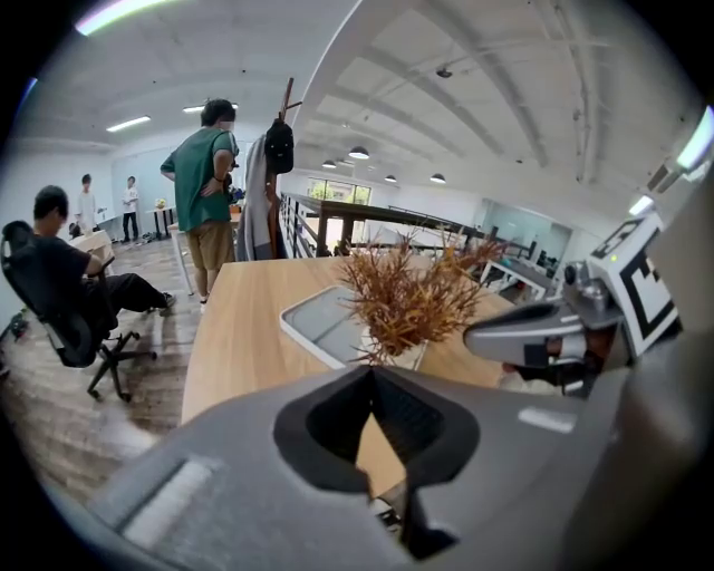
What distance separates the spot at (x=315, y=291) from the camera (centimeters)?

53.7

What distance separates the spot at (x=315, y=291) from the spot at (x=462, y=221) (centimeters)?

689.0

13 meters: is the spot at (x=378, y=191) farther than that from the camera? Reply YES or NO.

NO

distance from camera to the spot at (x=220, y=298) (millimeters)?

407

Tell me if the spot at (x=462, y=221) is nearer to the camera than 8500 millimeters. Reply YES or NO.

YES

